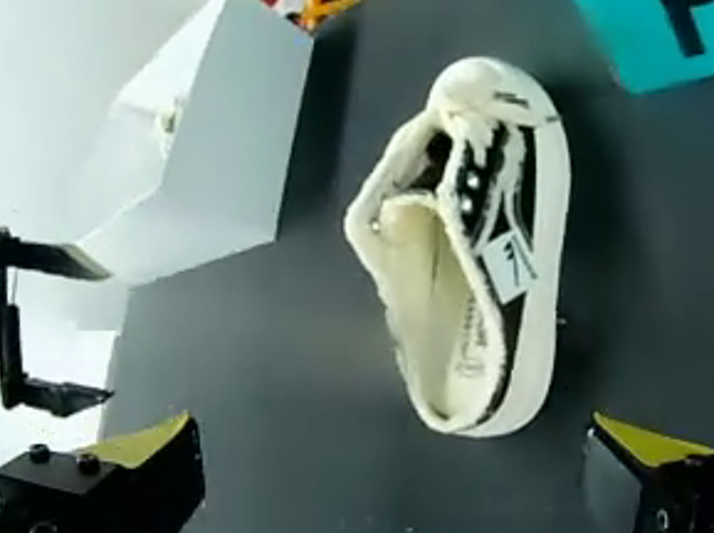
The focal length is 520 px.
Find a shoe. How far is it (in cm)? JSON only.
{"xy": [470, 252], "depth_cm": 26.4}
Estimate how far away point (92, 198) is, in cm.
73.2
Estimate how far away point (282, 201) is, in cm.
55.1
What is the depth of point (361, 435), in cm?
37.1
